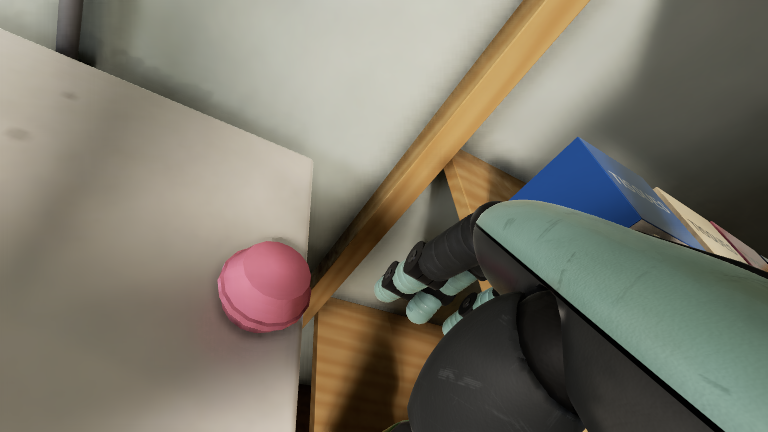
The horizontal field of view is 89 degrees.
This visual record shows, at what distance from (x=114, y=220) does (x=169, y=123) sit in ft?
0.427

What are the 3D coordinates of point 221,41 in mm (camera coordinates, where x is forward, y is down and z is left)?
(423, -188, 175)

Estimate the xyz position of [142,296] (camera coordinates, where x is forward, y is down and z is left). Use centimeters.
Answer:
(26.0, 5.3, 15.9)

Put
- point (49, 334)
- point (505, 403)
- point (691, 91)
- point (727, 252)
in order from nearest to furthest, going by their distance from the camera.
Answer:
point (505, 403)
point (49, 334)
point (727, 252)
point (691, 91)

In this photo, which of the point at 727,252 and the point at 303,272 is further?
the point at 727,252

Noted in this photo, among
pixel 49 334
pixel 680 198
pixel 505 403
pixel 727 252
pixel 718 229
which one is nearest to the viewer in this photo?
pixel 505 403

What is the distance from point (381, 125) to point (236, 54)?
188mm

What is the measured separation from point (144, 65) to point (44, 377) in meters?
0.350

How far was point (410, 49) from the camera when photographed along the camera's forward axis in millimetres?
447

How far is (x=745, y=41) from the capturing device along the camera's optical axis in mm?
475

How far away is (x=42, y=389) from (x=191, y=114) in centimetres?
27.6

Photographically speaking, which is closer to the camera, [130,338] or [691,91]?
[130,338]

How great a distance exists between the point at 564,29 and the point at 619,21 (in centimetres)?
9.4

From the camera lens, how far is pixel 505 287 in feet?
0.306

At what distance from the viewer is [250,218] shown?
353 mm

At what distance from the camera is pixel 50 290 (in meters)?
0.233

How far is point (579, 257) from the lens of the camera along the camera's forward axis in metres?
0.073

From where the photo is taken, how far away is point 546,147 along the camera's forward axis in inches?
22.14

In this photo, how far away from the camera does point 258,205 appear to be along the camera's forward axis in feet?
1.210

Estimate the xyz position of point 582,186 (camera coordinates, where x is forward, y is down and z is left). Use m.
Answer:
(0.344, -0.026, -0.173)

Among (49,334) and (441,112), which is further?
(441,112)

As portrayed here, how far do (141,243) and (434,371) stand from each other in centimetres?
27.4

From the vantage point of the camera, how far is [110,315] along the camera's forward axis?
242mm
